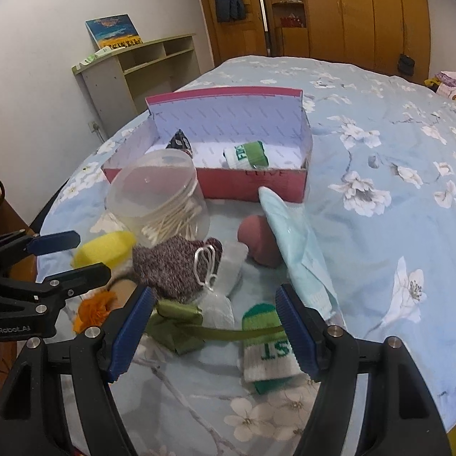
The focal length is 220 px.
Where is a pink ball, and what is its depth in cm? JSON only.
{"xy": [257, 240], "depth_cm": 19.4}
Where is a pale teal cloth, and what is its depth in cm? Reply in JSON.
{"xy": [294, 240], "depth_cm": 15.6}
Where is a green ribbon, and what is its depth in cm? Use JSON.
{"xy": [179, 330], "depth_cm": 15.6}
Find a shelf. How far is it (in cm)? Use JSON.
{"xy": [143, 71], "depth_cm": 152.5}
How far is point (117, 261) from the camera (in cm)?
18.0
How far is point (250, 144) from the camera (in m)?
0.28
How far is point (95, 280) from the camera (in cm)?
14.6
